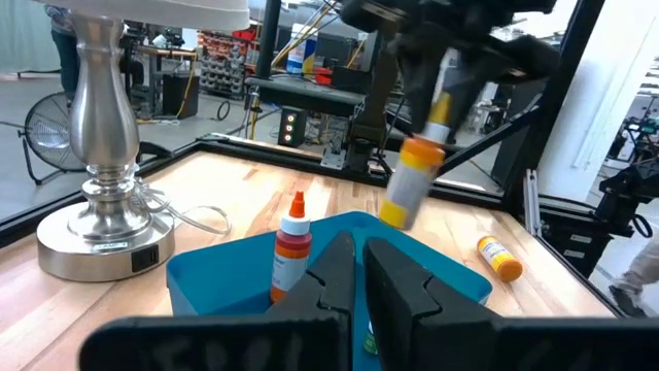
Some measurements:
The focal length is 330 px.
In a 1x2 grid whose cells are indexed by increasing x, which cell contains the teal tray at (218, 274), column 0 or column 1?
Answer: column 0
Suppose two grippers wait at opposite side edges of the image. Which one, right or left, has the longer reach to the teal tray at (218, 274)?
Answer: right
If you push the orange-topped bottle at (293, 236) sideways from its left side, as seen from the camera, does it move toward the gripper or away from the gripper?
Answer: toward the gripper
